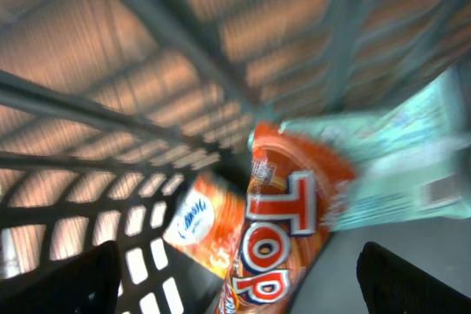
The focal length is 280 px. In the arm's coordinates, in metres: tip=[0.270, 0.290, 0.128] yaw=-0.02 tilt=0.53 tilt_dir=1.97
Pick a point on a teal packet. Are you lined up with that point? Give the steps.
Teal packet: at (403, 143)
Where the gripper would land: (256, 230)
Offset right in the picture: about 0.074 m
Offset up in the picture: about 0.043 m
Picture right, in the arm's axes = (cos(yaw), sin(yaw)) = (cos(-0.02), sin(-0.02)) = (1.000, -0.020)
Picture up, in the arm's axes = (-sin(yaw), cos(yaw)) = (0.020, 1.000)
Move = offset right * picture right + offset up * picture up = 0.074 * (1.000, -0.020) + 0.043 * (0.020, 1.000) = (0.075, 0.042) m
New position = tip + move = (0.270, 0.290) + (0.075, 0.042) = (0.345, 0.332) m
Length of the move = sqrt(0.075^2 + 0.042^2) = 0.086 m
Lined up (within 0.02 m)? 0.086 >= 0.02, so no
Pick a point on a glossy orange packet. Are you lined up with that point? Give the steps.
Glossy orange packet: at (203, 231)
Where the gripper would land: (256, 230)
Offset right in the picture: about -0.041 m
Offset up in the picture: about -0.013 m
Picture right, in the arm's axes = (cos(yaw), sin(yaw)) = (cos(-0.02), sin(-0.02)) = (1.000, -0.020)
Picture up, in the arm's axes = (-sin(yaw), cos(yaw)) = (0.020, 1.000)
Move = offset right * picture right + offset up * picture up = -0.041 * (1.000, -0.020) + (-0.013) * (0.020, 1.000) = (-0.041, -0.012) m
New position = tip + move = (0.270, 0.290) + (-0.041, -0.012) = (0.229, 0.278) m
Length of the move = sqrt((-0.041)^2 + (-0.012)^2) = 0.043 m
Lined up (within 0.02 m)? 0.043 >= 0.02, so no
